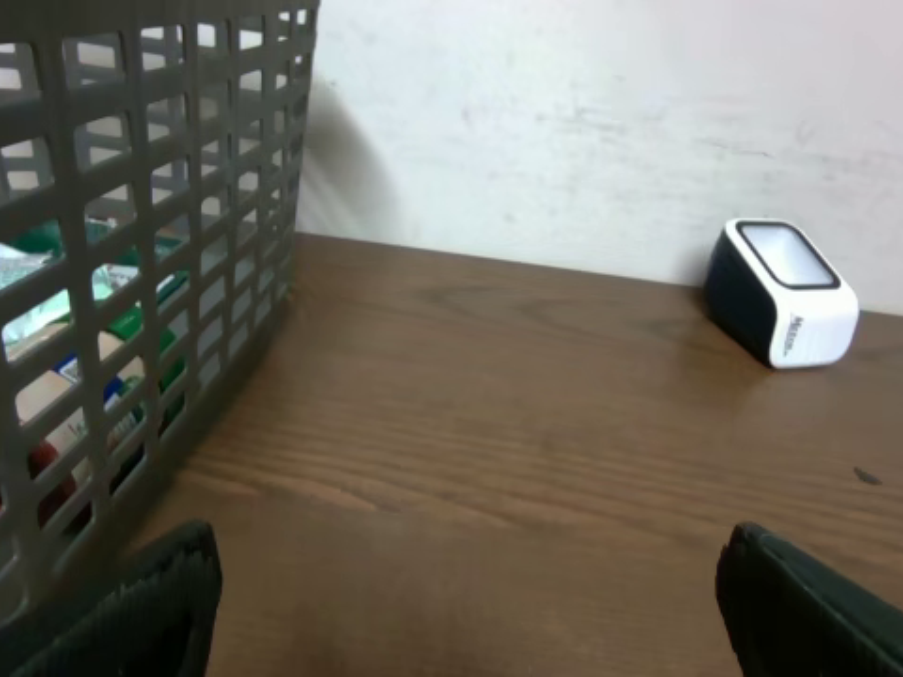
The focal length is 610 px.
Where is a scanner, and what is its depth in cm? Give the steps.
Position in the image: (783, 294)
Edges: (718, 243), (845, 351)
Size in pixels = √((845 - 718)² + (351 - 243)²) = 167 px
True size ≈ 13.6 cm
Distance = focal length × true size / size in pixels = 610 × 13.6 / 167 = 49.7 cm
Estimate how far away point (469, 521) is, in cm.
32.0
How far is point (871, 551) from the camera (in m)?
0.337
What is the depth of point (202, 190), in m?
0.265
